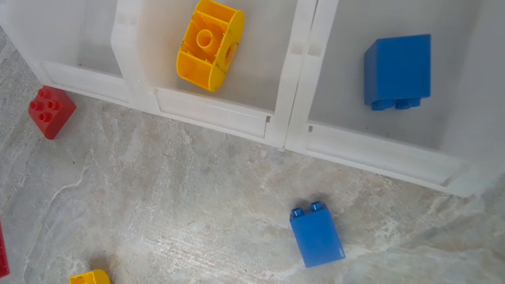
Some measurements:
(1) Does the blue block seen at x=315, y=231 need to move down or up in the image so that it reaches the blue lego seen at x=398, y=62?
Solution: up
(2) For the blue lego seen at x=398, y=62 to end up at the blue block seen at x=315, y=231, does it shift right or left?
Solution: left
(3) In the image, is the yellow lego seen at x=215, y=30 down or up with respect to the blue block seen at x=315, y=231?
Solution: up
